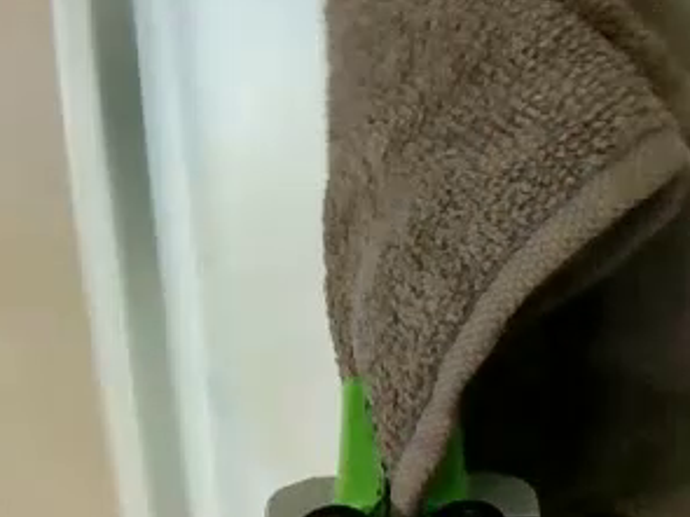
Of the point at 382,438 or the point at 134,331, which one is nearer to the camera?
the point at 382,438

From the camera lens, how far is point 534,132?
12.2cm

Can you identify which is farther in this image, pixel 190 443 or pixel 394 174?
pixel 190 443

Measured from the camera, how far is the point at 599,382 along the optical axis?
0.533ft

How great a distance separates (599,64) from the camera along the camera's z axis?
4.75 inches

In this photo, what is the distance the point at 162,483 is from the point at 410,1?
0.25 m

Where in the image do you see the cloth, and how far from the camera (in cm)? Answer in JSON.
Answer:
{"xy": [522, 185], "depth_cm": 12.1}

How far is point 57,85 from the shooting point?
1.142 ft

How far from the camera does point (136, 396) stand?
1.048 ft

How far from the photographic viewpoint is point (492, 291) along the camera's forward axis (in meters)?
0.12

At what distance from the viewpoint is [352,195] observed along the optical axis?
0.14 meters

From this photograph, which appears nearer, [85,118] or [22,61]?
[85,118]

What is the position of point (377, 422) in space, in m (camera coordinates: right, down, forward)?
(0.005, 0.025, 0.128)

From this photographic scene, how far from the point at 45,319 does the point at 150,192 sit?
0.465 feet

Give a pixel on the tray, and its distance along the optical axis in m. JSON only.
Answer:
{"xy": [106, 115], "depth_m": 0.292}

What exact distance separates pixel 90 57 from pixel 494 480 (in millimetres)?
221

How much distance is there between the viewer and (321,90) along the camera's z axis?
24.3 centimetres

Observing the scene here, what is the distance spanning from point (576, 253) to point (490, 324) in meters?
0.02

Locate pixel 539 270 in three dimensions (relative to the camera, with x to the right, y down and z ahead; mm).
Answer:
(27, 2, 118)
